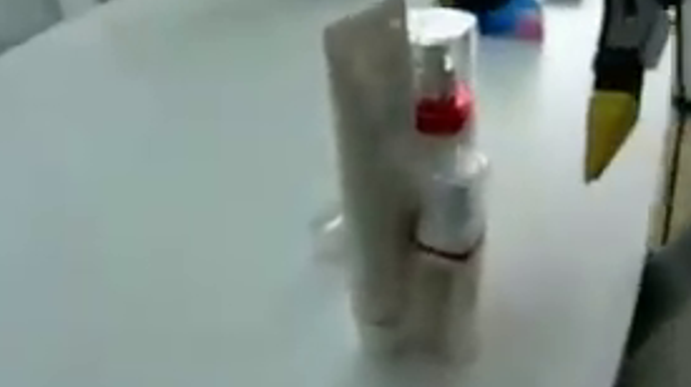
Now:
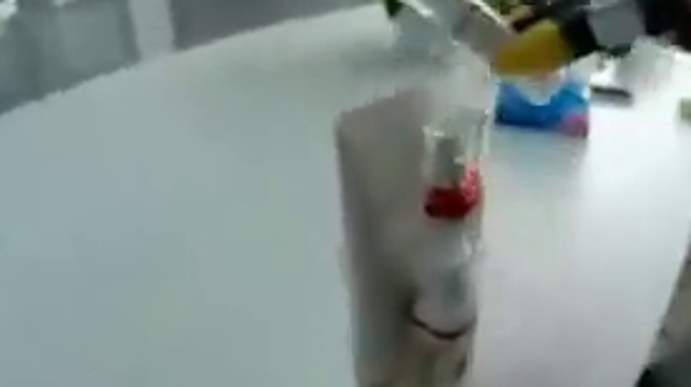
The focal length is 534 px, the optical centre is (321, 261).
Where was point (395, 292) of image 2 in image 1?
[397, 218]
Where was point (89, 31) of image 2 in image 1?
[9, 0]
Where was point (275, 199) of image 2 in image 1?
[233, 137]
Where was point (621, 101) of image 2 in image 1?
[570, 1]
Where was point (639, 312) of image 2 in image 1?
[629, 212]
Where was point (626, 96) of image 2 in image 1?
out of view
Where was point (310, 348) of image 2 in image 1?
[300, 287]
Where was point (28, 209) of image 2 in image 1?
out of view
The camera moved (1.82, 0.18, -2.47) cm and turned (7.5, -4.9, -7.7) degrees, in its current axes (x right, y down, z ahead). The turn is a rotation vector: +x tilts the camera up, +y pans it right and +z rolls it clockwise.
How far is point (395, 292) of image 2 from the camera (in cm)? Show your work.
Match in image 1: (397, 218)
Lens distortion: small
With the camera's turn undone = (397, 218) rotated by (-7.5, 4.9, 7.7) degrees = (445, 302)
Shift in x = 445 - 395 = 50 px
Pixels from centre = 445 - 321 = 124 px
Depth = (focal length * move right - pixels from centre * move ahead) / shift = (534 * 1.82 - 124 * (-2.47)) / 50 = (971.88 - (-306.28)) / 50 = 1278.16 / 50 = 25.6 cm
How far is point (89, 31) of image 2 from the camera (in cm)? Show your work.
Match in image 1: (9, 0)
Lens distortion: too large to triangulate
Depth ≈ 175.5 cm
